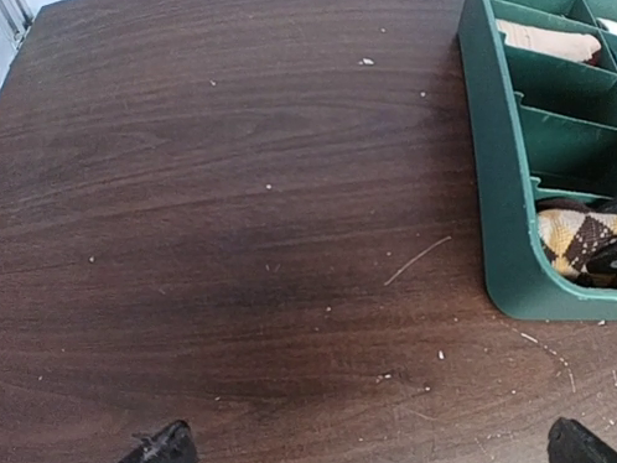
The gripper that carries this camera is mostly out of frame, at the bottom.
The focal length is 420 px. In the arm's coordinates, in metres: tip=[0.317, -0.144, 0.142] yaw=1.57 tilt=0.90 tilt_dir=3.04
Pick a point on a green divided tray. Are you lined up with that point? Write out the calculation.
Green divided tray: at (558, 128)
Going straight down, the gripper lands at: (345, 436)
Offset right in the picture ≈ 0.131 m
Offset up in the picture ≈ 0.180 m
Picture right, in the arm's axes = (cos(yaw), sin(yaw)) = (cos(1.57), sin(1.57)) = (0.001, 1.000)
Picture up, in the arm's axes = (-sin(yaw), cos(yaw)) = (-1.000, 0.001)
Move = offset right · picture right + offset up · picture up = 0.131 · (0.001, 1.000) + 0.180 · (-1.000, 0.001) = (-0.180, 0.131) m
New position = tip + move = (0.317, -0.144) + (-0.180, 0.131) = (0.137, -0.013) m
Length of the move = √((-0.180)² + 0.131²) = 0.223 m
Lined up (within 0.02 m)? 0.223 ≥ 0.02, so no
